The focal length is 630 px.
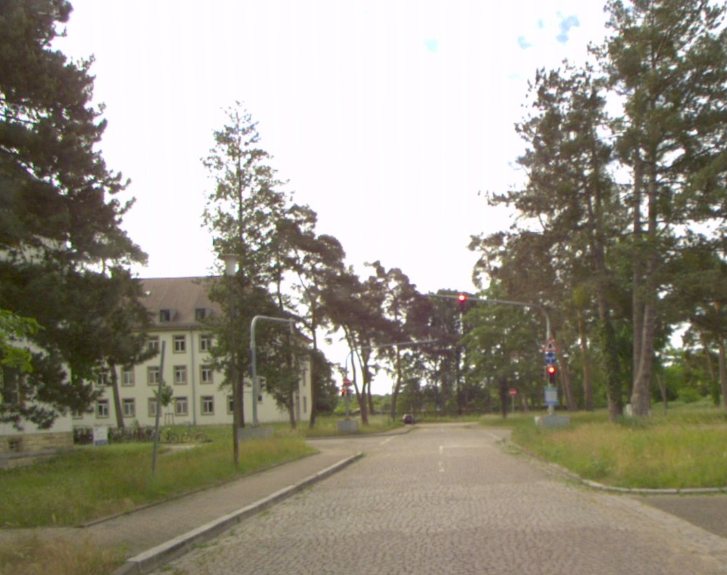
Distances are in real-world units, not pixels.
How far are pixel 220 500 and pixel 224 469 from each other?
219 centimetres

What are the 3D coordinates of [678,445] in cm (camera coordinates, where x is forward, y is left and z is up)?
(1331, -735, -354)

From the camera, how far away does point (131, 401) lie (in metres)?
73.6

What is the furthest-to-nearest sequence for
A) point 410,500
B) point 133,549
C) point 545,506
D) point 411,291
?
1. point 411,291
2. point 410,500
3. point 545,506
4. point 133,549

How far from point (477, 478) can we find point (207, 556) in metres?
8.26

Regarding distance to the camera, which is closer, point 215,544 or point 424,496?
point 215,544

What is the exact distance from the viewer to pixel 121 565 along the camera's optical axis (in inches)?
269

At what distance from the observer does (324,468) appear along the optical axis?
17875 mm

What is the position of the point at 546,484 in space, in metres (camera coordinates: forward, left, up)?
(13.02, -4.10, -4.31)

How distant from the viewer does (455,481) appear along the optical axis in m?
13.5

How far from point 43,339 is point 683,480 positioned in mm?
15246

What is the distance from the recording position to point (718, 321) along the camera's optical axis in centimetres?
2785

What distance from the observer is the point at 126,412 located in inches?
2886

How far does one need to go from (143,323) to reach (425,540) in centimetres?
6115

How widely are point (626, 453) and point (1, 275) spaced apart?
1393 cm

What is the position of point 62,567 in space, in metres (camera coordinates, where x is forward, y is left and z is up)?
(6.03, 2.84, -2.68)

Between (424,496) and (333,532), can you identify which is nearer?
(333,532)

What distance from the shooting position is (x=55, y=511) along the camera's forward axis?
9.26m

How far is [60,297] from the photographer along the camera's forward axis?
1540 centimetres

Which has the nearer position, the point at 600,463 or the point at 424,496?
the point at 424,496

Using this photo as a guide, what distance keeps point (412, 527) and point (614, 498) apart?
4.63m

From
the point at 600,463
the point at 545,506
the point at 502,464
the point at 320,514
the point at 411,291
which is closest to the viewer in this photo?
the point at 545,506

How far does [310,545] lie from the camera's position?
7.70 meters
